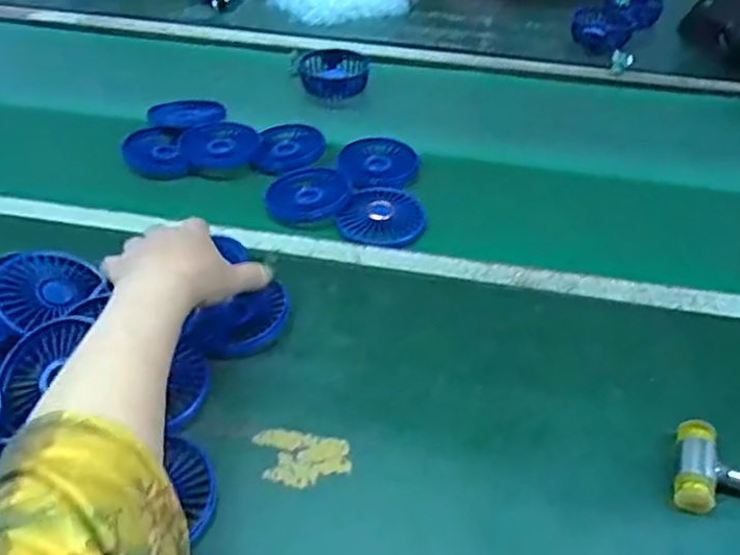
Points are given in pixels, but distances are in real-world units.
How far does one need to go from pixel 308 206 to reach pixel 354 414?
246mm

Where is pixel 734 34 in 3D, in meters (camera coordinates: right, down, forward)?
(0.483, -0.322, 0.864)

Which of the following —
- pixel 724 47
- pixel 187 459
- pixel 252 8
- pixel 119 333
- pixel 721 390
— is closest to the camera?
pixel 119 333

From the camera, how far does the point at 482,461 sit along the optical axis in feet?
1.496

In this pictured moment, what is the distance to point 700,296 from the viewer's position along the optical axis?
564 millimetres

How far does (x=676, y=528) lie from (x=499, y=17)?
0.800m

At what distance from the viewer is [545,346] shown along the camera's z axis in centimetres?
52.8

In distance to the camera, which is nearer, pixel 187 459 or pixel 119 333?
pixel 119 333

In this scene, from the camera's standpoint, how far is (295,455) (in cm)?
45.9

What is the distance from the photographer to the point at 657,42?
37.86 inches

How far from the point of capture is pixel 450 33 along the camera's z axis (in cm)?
95.0

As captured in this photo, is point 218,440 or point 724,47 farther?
point 724,47

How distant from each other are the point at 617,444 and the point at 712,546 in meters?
0.086

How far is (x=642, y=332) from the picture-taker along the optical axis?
53.3cm

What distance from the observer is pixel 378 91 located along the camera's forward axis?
0.845 metres

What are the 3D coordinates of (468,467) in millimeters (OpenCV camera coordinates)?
(67, 130, 451)

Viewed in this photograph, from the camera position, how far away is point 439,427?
473mm

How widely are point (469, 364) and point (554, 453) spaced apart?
92 mm

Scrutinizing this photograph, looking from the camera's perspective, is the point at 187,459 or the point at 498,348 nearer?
the point at 187,459

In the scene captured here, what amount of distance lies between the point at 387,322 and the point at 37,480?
0.297 meters

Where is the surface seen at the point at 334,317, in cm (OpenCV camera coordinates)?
(-2.9, 3.3, 53.7)

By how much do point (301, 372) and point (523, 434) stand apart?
0.561 feet

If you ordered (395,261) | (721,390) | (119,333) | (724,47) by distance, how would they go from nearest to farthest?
(119,333), (721,390), (395,261), (724,47)
